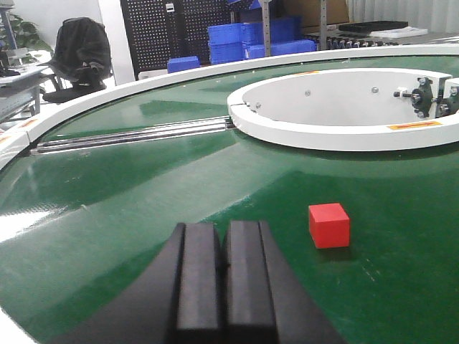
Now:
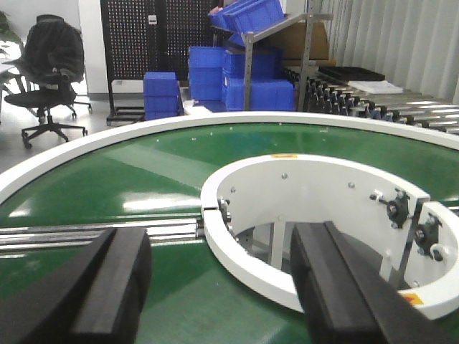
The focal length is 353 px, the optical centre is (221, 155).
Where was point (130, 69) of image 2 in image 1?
[154, 60]
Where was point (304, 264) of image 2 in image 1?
on the gripper
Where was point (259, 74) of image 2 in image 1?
[279, 39]
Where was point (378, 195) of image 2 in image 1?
[401, 90]
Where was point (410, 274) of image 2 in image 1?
hidden
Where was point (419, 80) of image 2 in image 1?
[444, 21]
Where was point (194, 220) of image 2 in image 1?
[223, 120]
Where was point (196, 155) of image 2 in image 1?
[221, 89]
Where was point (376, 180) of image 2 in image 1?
[399, 77]
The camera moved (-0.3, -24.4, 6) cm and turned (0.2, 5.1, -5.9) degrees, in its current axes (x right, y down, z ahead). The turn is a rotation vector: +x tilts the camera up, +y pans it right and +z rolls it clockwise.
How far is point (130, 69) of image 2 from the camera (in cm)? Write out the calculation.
Same point in image 1: (154, 60)
Lens distortion: small
With the camera's turn undone = (154, 60) rotated by (-0.2, -5.1, 5.9) degrees = (131, 51)
Disparity in y = 51 - 69 = -18 px
Pixels from centre = 51 - 155 = -104 px
Depth = (focal length * move down - pixels from centre * move ahead) / disparity = (353 * (-24.4) - (-104) * 6) / (-18) = (-8613.2 - (-624)) / (-18) = -7989.2 / (-18) = 443.8 cm
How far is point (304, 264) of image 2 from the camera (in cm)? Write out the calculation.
Same point in image 1: it moves with the camera, so can't triangulate
Depth by eye ≈ 10.4 cm
